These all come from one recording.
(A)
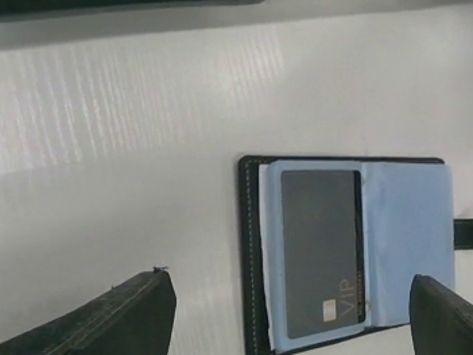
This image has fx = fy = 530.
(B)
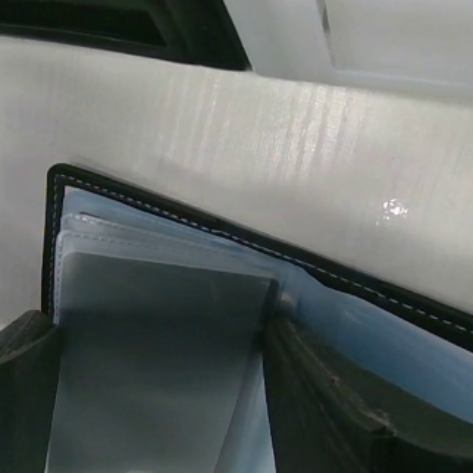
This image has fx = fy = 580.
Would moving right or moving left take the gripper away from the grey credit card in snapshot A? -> left
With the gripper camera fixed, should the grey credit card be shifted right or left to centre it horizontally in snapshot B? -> right
